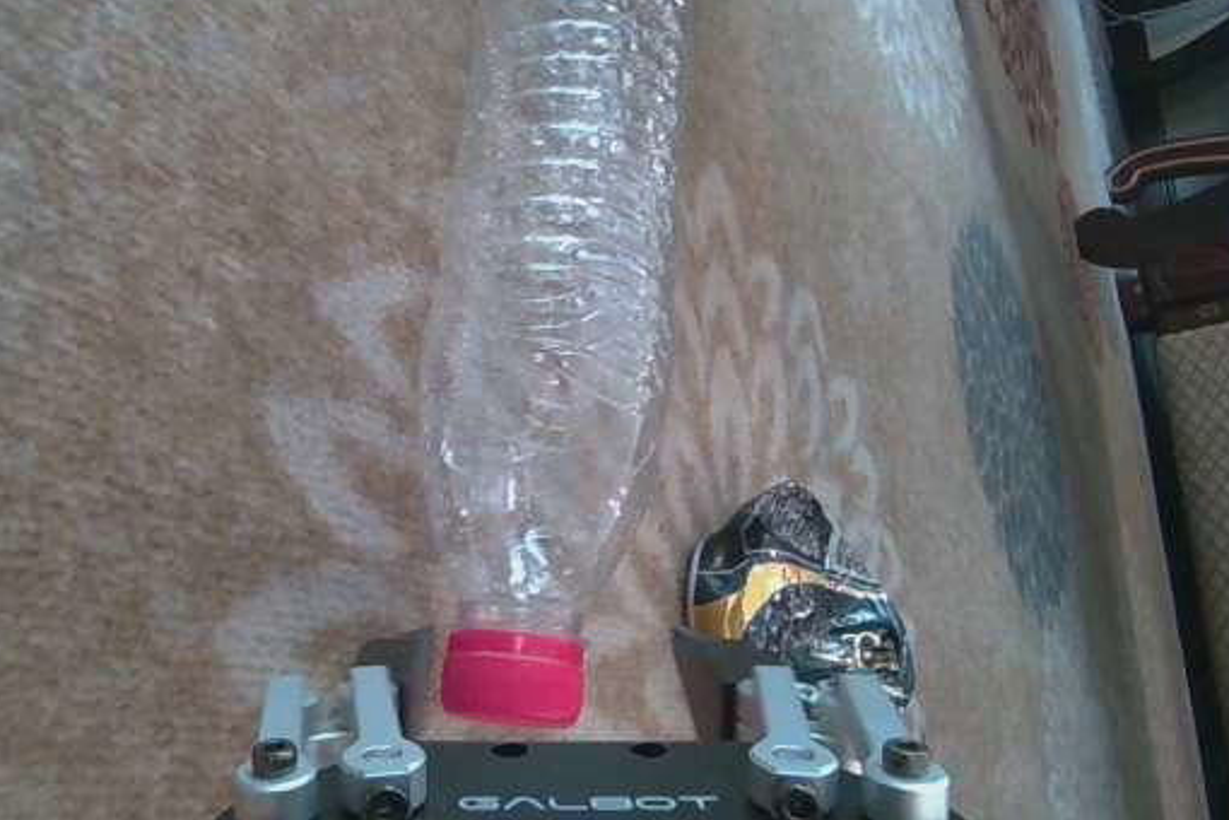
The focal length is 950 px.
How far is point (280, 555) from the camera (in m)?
0.205
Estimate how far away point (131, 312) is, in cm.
18.6
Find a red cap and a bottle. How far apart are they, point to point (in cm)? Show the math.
Red cap: pixel (516, 678), depth: about 20.1 cm
Bottle: pixel (550, 321), depth: about 22.3 cm
Offset in the image plane: about 7.9 cm
Depth offset = 22.3 - 20.1 = 2.2 cm
Distance = sqrt(offset in the image plane^2 + depth offset^2) = sqrt(7.9^2 + 2.2^2) = 8.2 cm
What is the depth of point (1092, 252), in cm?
145.6
